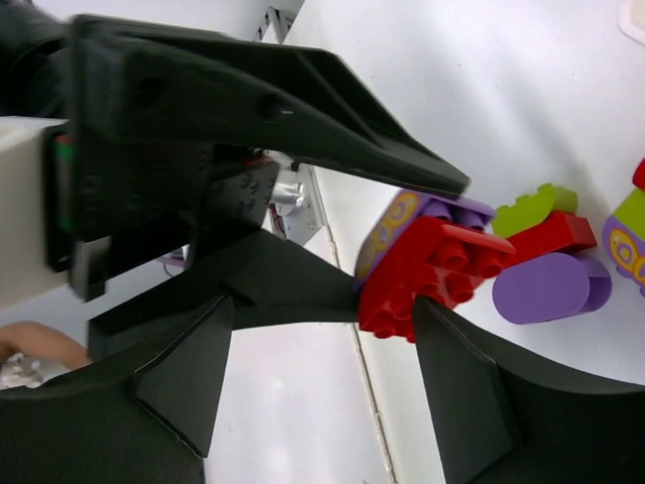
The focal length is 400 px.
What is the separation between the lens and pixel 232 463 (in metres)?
0.71

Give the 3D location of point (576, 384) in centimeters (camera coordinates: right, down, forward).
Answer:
(4.1, 2.3, 6.6)

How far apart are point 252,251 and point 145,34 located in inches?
4.40

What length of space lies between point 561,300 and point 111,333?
0.773 ft

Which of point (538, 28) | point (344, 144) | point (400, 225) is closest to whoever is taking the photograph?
point (344, 144)

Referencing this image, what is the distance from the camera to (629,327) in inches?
9.12

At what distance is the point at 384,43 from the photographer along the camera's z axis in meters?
0.43

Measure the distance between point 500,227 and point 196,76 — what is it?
233 mm

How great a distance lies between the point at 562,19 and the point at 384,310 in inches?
10.15

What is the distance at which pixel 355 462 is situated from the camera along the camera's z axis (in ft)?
1.40

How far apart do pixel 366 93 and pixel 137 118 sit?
0.300 feet

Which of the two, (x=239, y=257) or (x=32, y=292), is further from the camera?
(x=239, y=257)

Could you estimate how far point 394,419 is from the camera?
388 mm

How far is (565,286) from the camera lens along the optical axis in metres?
0.23

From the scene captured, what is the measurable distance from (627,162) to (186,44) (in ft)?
0.84

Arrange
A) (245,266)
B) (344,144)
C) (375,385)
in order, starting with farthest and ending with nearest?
(375,385)
(245,266)
(344,144)

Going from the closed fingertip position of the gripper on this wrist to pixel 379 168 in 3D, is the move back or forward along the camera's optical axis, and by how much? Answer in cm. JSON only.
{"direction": "back", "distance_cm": 1.9}

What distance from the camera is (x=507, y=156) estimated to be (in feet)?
0.99

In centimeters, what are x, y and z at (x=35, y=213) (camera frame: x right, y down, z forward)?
(-8.4, -1.0, 11.2)

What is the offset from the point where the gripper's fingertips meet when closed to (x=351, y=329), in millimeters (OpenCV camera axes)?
(27, 71, 297)

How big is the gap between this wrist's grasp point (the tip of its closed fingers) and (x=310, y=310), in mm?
20

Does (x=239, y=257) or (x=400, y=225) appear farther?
(x=239, y=257)

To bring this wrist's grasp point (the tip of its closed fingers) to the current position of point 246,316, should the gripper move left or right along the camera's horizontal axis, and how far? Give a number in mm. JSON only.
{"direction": "left", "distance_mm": 31}

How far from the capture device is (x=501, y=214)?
273mm

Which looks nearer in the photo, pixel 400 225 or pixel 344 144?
pixel 344 144

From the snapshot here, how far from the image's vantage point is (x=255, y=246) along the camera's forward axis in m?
0.19

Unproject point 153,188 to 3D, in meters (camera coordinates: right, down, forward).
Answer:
(-0.057, -0.019, 0.128)
